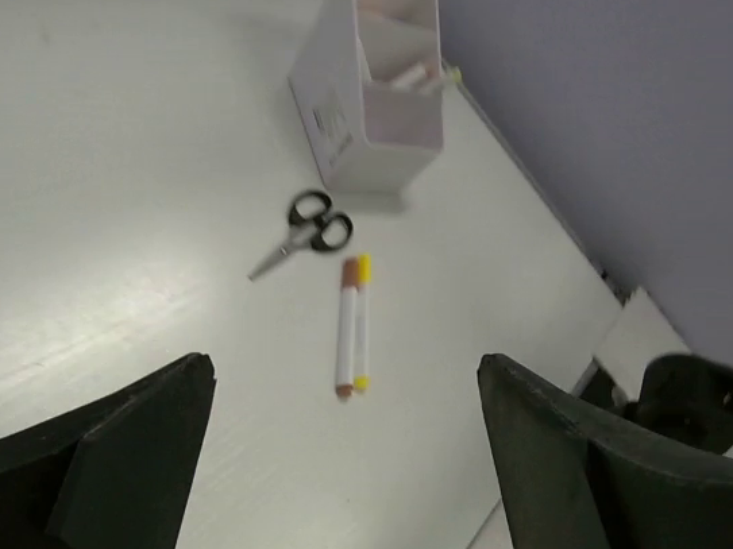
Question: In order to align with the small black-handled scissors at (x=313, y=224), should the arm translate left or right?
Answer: left

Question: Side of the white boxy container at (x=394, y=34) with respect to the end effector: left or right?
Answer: right

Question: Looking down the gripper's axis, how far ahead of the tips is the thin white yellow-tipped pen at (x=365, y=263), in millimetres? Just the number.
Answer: 244

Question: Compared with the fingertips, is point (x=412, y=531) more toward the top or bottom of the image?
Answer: bottom

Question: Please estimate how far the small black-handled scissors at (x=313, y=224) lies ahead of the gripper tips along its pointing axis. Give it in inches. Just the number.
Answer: 10.5

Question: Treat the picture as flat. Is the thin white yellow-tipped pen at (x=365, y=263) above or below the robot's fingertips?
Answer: above

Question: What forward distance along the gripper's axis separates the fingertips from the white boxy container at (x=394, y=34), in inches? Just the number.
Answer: 15.6

